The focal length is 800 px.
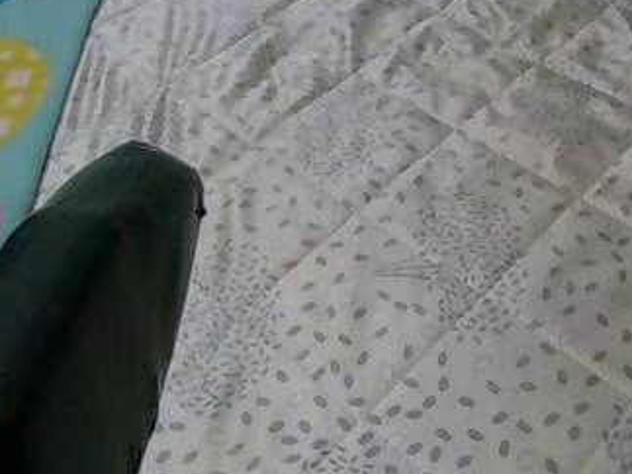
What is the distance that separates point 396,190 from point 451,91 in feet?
0.340

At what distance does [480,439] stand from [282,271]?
157 mm

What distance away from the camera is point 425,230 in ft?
1.663

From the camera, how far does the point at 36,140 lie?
1.915 ft

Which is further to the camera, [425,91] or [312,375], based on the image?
[425,91]

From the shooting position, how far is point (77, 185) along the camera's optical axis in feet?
0.281

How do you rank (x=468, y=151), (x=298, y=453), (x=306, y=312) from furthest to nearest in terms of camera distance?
(x=468, y=151)
(x=306, y=312)
(x=298, y=453)

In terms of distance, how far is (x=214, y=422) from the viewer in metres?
0.448

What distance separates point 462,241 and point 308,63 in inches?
8.07

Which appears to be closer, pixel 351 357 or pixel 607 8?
pixel 351 357

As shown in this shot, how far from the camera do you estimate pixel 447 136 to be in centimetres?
55.3

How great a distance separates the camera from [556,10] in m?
0.623

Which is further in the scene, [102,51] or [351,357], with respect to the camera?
[102,51]

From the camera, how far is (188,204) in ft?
0.327

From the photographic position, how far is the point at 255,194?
0.540 metres

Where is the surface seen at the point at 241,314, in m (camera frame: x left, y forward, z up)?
(0.043, 0.486, -0.045)

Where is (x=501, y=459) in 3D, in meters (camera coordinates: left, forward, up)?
(-0.097, 0.416, -0.114)

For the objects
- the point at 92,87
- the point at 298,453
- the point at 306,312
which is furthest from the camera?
the point at 92,87

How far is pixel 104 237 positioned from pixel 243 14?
61.1 cm

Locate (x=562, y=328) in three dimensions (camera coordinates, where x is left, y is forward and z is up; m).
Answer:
(-0.143, 0.454, -0.053)

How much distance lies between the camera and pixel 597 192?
509 mm

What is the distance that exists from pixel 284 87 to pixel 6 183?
205 millimetres

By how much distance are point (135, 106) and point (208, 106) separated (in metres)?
0.055
